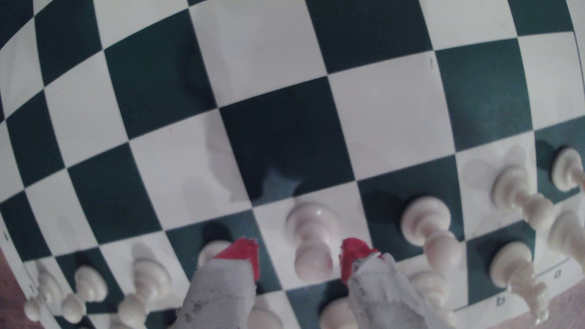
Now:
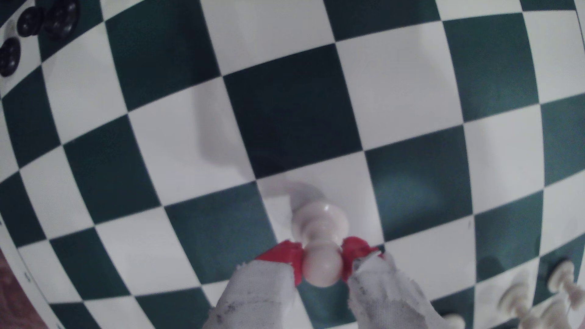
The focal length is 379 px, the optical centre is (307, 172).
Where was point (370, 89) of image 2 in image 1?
out of view
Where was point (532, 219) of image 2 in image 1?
[512, 73]
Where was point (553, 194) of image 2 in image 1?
[532, 49]
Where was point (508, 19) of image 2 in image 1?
out of view
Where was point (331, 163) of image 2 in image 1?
out of view
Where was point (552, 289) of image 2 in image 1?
[560, 184]
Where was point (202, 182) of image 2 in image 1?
[139, 17]
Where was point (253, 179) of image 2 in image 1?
[185, 6]
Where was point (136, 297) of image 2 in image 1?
[68, 170]
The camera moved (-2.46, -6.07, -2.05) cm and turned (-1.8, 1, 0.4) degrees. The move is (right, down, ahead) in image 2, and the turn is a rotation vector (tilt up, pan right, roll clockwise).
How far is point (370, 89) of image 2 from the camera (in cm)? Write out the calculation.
In image 1: out of view, so can't triangulate
Estimated depth: about 11.6 cm
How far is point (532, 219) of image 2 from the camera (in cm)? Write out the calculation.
In image 1: (512, 73)
Lens distortion: too large to triangulate
Estimated depth: about 13.4 cm
